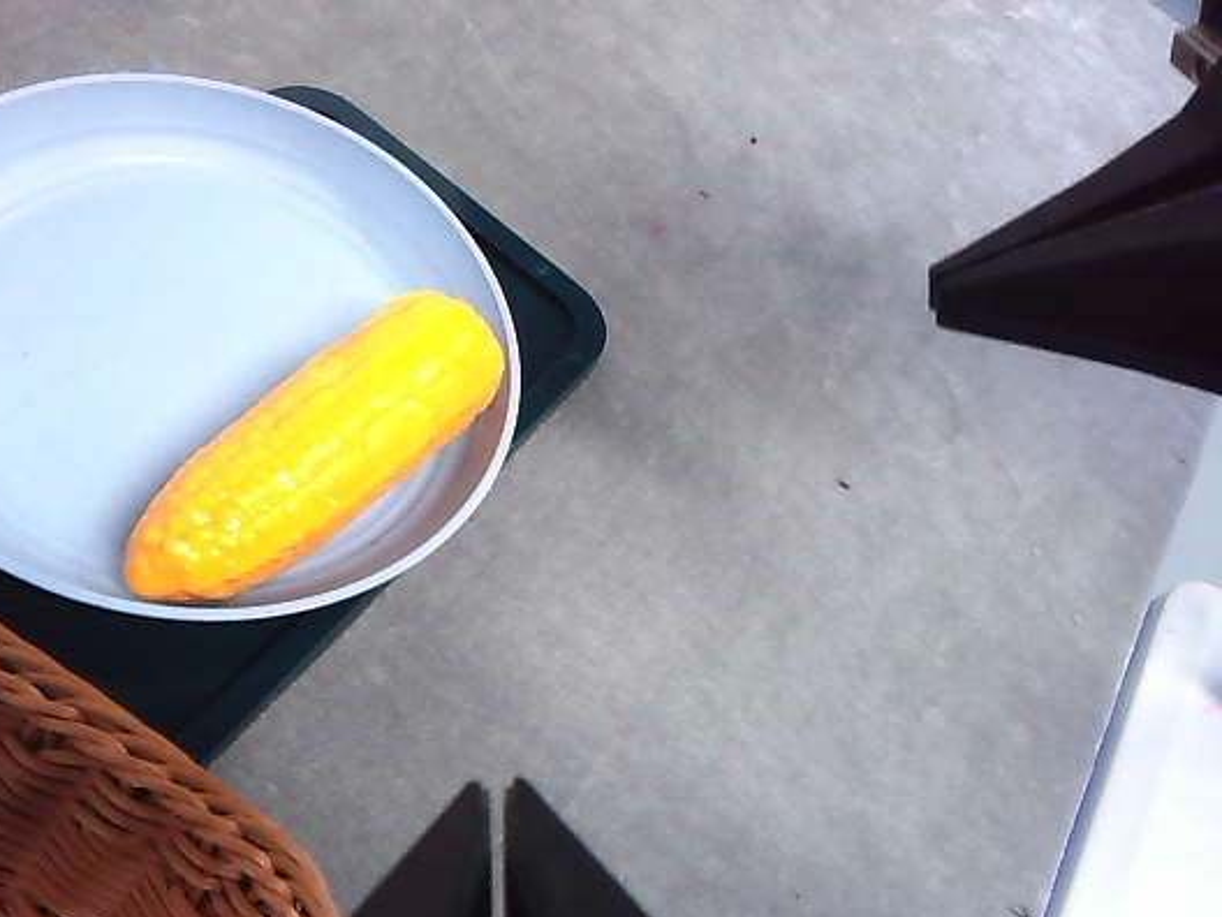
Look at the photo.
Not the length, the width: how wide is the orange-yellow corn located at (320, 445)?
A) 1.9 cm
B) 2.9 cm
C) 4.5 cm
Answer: C
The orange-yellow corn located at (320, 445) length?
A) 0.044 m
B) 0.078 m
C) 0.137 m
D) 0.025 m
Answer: C
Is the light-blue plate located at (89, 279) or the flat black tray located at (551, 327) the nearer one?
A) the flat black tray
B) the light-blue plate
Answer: B
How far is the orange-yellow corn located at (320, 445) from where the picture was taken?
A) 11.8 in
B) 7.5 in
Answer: A
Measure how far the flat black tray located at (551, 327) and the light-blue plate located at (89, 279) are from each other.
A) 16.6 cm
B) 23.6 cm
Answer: A
